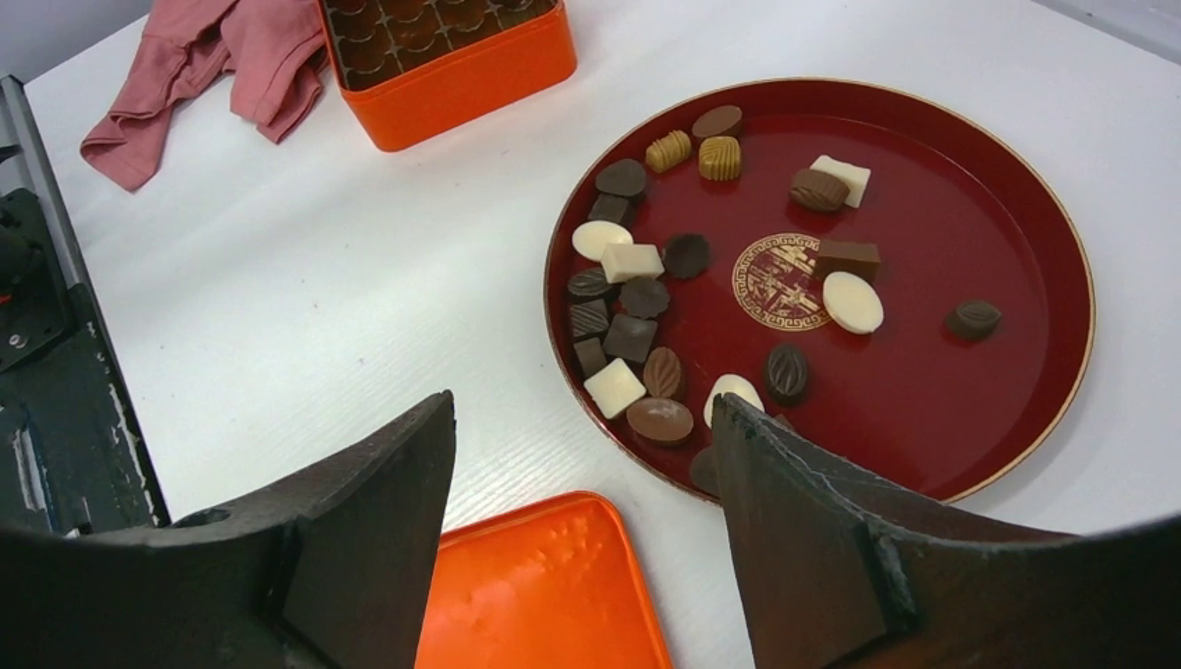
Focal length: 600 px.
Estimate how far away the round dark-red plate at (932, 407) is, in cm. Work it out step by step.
Actual span ~ 30.0 cm
Edges: (546, 285), (1092, 291)
Apparent span = sqrt((1092 - 546)**2 + (291 - 285)**2) = 546 px
Distance from the camera = focal length * actual span / apparent span = 600 * 30.0 / 546 = 33.0 cm
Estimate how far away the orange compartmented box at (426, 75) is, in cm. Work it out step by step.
Actual span ~ 18.0 cm
Edges: (337, 75), (568, 75)
Apparent span = 568 - 337 = 231 px
Distance from the camera = focal length * actual span / apparent span = 600 * 18.0 / 231 = 46.8 cm
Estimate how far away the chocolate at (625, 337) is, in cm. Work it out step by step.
Actual span ~ 2.7 cm
Edges: (607, 332), (652, 344)
Apparent span = sqrt((652 - 607)**2 + (344 - 332)**2) = 47 px
Distance from the camera = focal length * actual span / apparent span = 600 * 2.7 / 47 = 34.5 cm
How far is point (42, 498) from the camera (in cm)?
39.5
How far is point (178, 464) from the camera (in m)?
0.394
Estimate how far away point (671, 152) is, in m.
0.419
